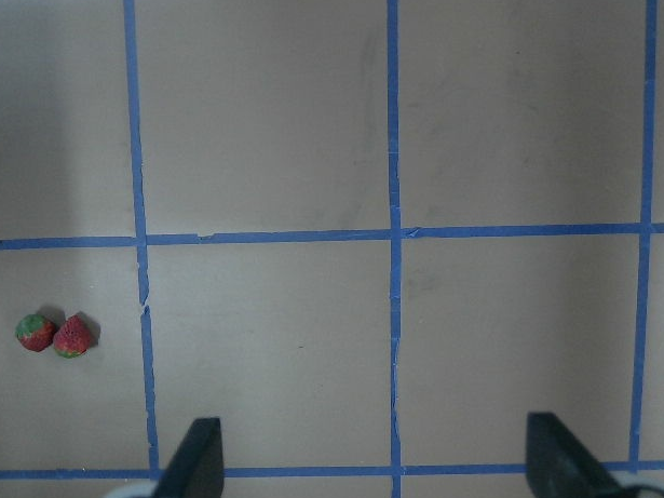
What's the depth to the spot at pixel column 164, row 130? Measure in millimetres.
470
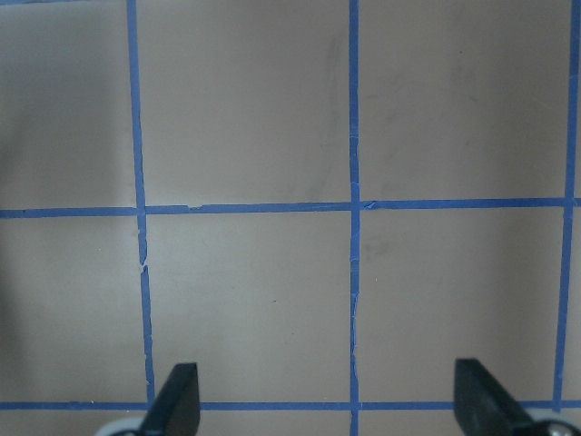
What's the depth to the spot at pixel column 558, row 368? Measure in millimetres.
485
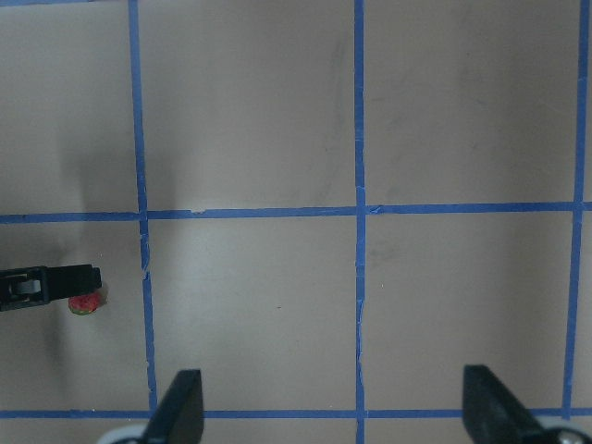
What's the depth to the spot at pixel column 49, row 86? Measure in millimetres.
471
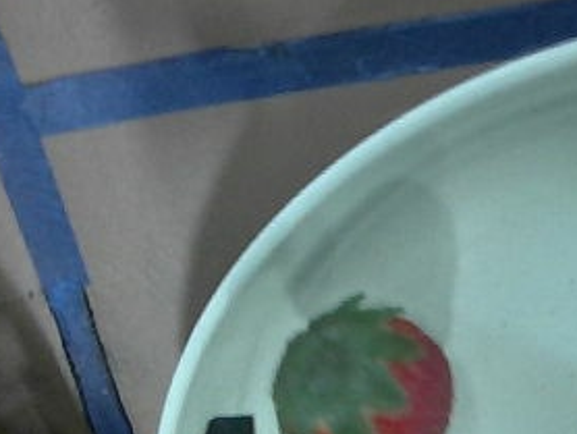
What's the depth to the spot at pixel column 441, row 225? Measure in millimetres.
172
